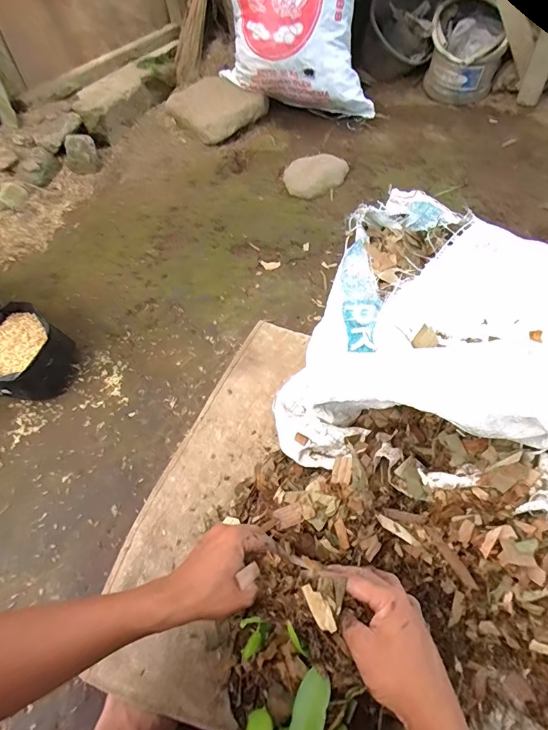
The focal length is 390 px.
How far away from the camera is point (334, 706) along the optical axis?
341 millimetres

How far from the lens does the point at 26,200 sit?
106.9 centimetres

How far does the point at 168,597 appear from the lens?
38.3 centimetres

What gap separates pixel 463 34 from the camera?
48.84 inches

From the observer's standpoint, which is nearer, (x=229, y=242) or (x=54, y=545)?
(x=54, y=545)

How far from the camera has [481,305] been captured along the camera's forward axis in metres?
0.558

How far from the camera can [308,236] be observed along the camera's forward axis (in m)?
0.973

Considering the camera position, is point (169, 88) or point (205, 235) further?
point (169, 88)

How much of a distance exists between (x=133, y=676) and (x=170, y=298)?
67.2cm

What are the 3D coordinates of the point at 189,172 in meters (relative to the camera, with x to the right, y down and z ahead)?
(-0.248, -0.570, 1.145)

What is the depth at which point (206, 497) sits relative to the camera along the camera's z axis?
2.046ft

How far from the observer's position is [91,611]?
361mm

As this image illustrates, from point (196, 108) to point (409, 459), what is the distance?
3.965 ft

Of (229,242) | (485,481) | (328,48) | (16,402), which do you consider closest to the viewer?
(485,481)

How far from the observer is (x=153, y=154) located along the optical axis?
1.179m

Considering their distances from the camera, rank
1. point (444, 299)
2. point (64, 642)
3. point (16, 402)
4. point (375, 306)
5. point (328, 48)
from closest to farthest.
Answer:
point (64, 642) < point (444, 299) < point (375, 306) < point (16, 402) < point (328, 48)

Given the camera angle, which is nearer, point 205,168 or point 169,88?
point 205,168

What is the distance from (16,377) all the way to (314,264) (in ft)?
2.139

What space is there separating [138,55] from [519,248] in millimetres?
1304

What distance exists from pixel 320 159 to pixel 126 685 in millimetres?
1236

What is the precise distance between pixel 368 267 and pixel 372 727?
584 mm

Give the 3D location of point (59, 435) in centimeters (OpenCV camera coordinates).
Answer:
(-38.5, 12.7, 70.9)

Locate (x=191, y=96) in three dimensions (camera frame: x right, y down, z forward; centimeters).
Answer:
(-25.7, -84.4, 121.6)
